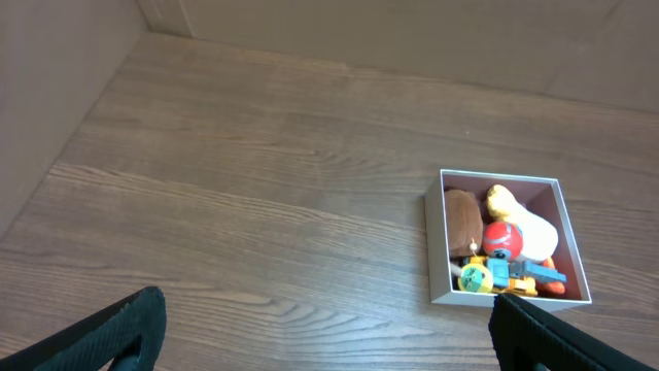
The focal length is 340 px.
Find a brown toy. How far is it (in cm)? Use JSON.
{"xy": [460, 204], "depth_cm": 51.4}
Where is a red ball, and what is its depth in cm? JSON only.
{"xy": [501, 237], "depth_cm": 49.2}
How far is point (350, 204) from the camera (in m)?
0.598
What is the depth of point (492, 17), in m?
0.607
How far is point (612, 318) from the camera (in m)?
0.524
